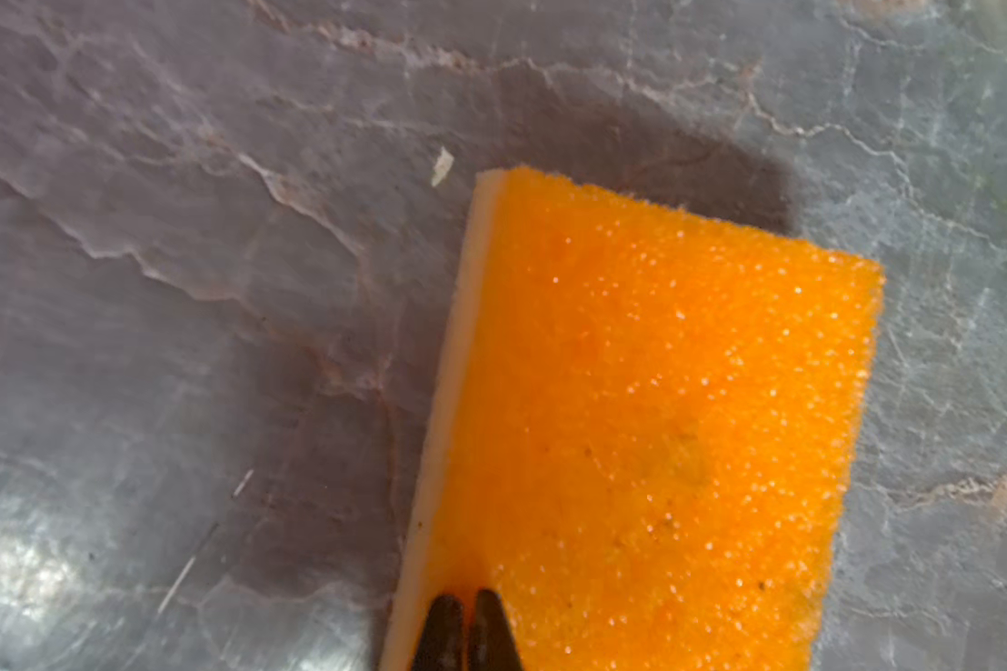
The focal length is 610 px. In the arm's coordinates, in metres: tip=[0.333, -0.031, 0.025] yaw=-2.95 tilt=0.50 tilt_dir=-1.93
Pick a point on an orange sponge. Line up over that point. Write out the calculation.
Orange sponge: pixel (657, 355)
Spot straight below the gripper: (443, 572)
Offset right in the image ≈ 0.027 m
Offset up in the image ≈ 0.040 m
Image right, in the arm's axes = (cos(yaw), sin(yaw)) = (cos(-2.95), sin(-2.95)) = (-0.982, -0.190)
Image up, in the arm's axes = (-sin(yaw), cos(yaw)) = (0.190, -0.982)
Move = offset right * image right + offset up * image up = 0.027 * (-0.982, -0.190) + 0.040 * (0.190, -0.982) = (-0.019, -0.044) m
Goal = tip + move = (0.333, -0.031) + (-0.019, -0.044) = (0.314, -0.075) m
Distance to move = sqrt((-0.019)^2 + (-0.044)^2) = 0.048 m
Lined up before the move (within 0.02 m)? 0.048 >= 0.02, so no
